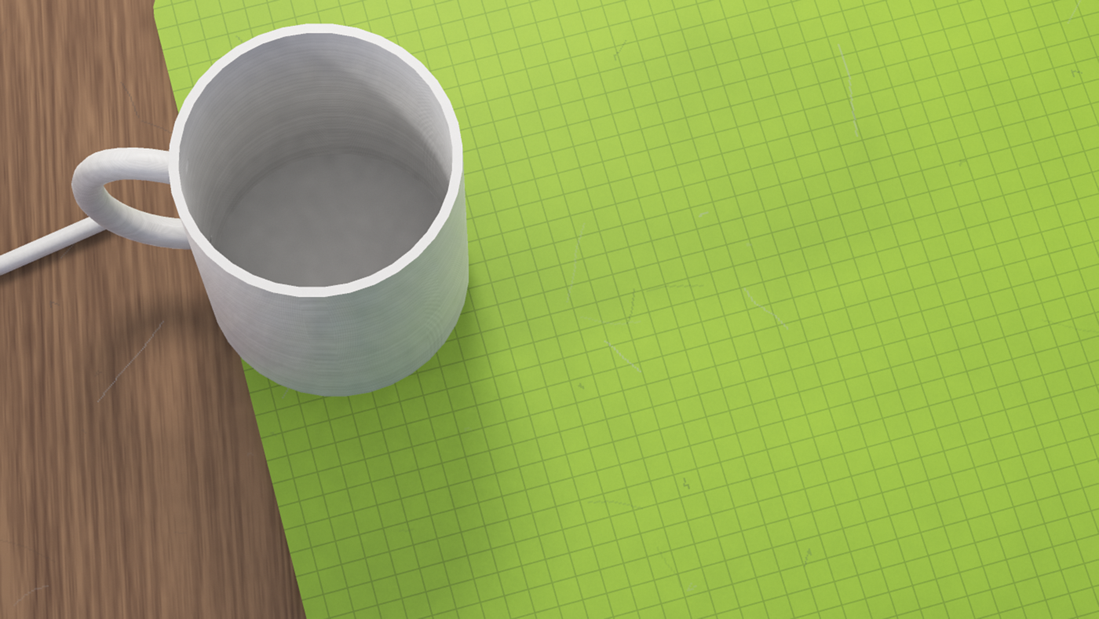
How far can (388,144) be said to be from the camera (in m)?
0.86

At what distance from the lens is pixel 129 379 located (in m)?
0.85

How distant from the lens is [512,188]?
876 millimetres

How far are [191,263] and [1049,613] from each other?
0.31m

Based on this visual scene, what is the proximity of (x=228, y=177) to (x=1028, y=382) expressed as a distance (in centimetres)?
27.5

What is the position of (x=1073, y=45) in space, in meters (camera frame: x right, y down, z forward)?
(0.183, -0.092, 0.896)

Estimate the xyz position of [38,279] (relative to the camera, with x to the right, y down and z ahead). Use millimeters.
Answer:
(-173, -10, 866)

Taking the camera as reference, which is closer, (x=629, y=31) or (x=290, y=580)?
(x=290, y=580)

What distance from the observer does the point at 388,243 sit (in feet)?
2.84

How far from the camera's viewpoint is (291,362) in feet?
2.69

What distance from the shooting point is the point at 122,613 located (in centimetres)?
83.0

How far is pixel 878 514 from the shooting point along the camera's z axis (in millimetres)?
842

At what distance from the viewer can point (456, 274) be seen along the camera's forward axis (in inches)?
32.32

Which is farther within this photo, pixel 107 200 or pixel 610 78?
pixel 610 78

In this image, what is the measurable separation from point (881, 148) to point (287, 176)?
0.669 feet

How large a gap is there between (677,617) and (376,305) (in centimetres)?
14.9
